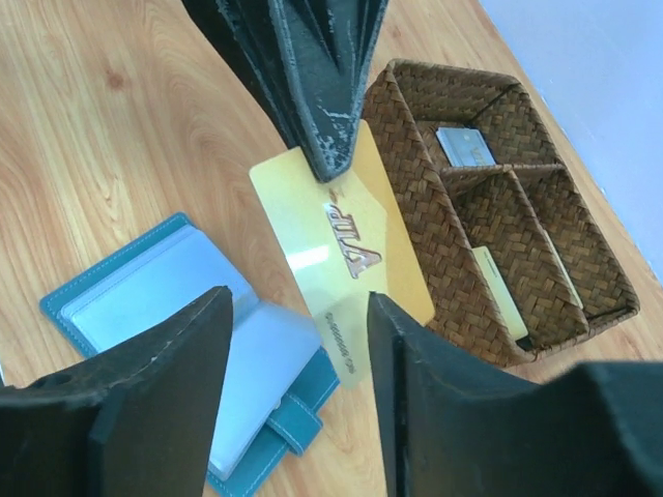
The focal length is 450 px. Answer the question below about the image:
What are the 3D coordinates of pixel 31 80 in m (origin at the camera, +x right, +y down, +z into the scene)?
(-0.202, -0.114, 0.289)

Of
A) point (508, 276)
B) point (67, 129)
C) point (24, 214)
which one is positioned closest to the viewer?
point (24, 214)

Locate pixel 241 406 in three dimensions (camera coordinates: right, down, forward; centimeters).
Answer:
(-4.7, 8.2, 23.0)

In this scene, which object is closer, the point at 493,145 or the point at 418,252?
the point at 418,252

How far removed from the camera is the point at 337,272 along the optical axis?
0.15m

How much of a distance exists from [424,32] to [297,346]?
48.6 cm

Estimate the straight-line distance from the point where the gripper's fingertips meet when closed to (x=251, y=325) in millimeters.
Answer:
136

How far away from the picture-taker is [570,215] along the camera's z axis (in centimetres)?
44.6

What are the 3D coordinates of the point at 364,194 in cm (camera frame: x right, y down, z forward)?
(1.2, -2.0, 16.1)

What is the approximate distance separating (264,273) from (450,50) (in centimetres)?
44.0

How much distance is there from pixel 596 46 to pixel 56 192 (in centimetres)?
66.4

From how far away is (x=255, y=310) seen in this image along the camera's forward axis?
11.32 inches

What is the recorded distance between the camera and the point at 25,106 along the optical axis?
28.0 centimetres

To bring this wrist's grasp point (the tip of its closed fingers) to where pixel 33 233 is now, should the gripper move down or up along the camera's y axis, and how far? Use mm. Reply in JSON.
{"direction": "up", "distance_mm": 26}

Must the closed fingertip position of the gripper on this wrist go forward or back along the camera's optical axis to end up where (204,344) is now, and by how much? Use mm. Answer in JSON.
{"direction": "back", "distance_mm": 29}

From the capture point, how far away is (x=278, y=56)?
132 millimetres

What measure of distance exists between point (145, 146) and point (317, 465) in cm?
24.6

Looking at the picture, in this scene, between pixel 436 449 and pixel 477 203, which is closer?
pixel 436 449

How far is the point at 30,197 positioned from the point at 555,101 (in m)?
0.67

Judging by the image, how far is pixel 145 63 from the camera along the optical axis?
0.34m

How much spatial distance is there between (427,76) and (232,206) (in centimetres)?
22.3

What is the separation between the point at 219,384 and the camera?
137 millimetres

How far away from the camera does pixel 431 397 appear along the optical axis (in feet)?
0.24

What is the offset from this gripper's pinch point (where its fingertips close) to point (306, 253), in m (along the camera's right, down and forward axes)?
(0.003, -0.016, -0.003)

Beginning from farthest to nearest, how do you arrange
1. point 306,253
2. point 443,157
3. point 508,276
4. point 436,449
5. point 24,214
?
point 443,157 > point 508,276 > point 24,214 > point 306,253 > point 436,449

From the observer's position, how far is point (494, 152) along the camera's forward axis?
507 millimetres

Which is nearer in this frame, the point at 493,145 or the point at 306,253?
the point at 306,253
